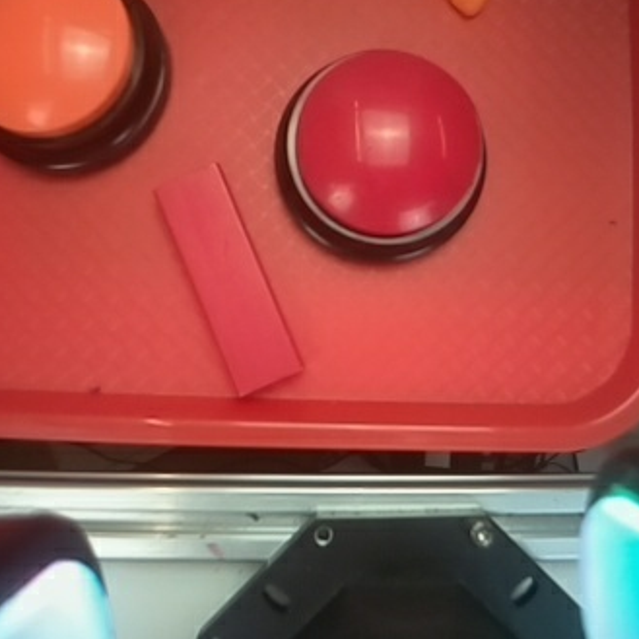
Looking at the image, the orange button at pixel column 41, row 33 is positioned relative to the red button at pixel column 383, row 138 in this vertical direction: up.
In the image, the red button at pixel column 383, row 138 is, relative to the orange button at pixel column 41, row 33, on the right.
